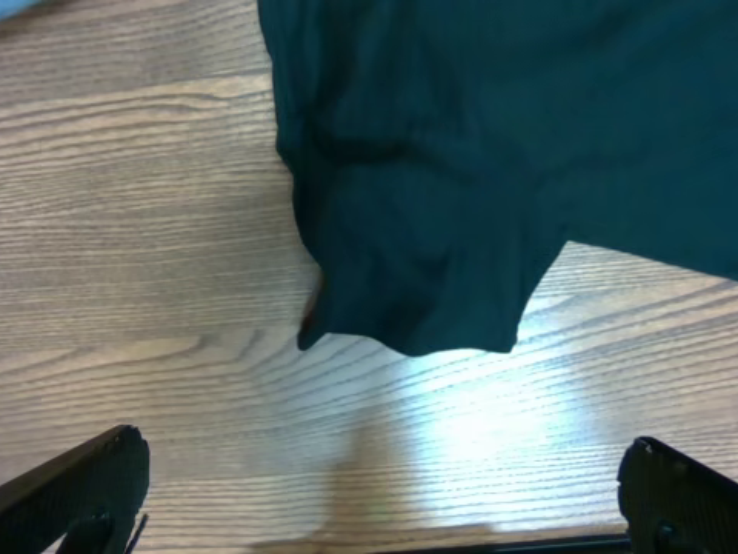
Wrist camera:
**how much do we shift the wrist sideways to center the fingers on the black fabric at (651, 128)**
right: 15.7 centimeters

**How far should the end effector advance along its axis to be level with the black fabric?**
23.4 centimeters

